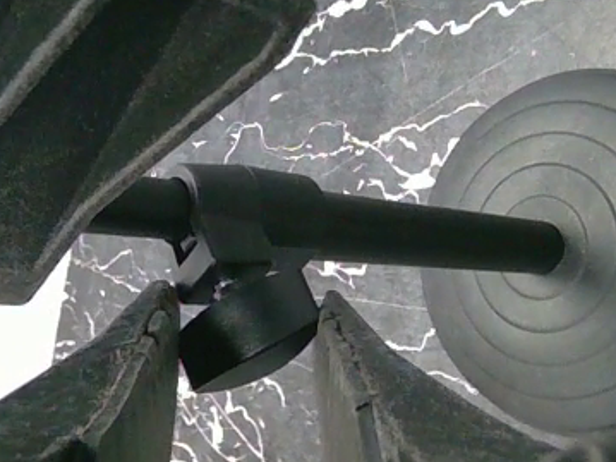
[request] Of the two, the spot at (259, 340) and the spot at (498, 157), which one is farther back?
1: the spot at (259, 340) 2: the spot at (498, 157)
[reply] 2
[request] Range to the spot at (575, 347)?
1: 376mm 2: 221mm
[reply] 2
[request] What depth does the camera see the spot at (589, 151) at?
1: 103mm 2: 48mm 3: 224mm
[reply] 3
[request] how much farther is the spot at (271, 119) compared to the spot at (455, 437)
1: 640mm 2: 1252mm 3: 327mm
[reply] 3
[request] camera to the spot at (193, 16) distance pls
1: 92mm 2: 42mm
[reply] 1
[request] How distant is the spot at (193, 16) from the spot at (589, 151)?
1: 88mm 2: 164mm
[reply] 2
